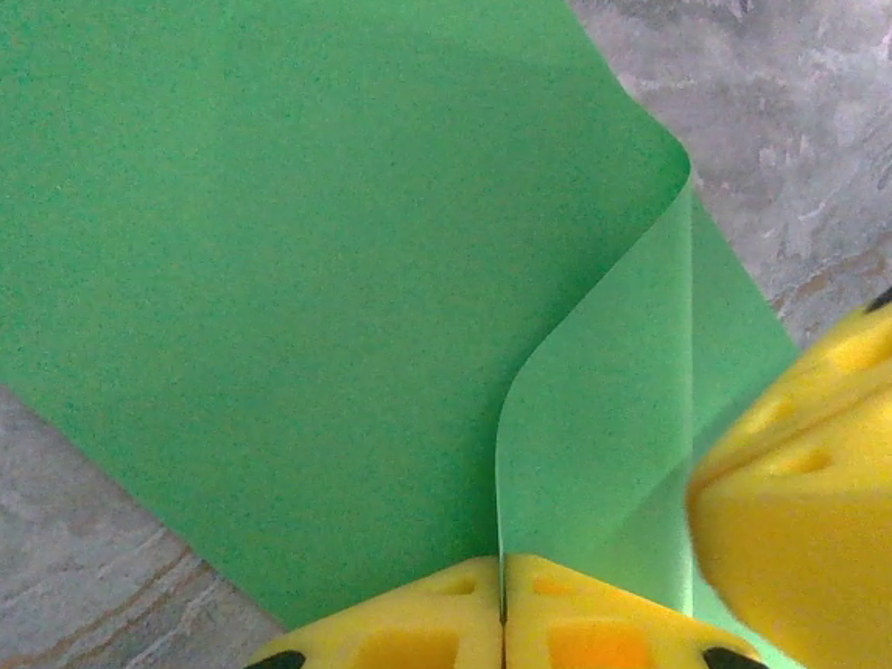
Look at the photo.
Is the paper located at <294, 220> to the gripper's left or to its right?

left

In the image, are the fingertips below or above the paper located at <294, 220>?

below

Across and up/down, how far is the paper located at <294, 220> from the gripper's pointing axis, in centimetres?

left by 2.8; up by 5.3

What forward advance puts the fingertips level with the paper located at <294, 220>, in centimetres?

1.4

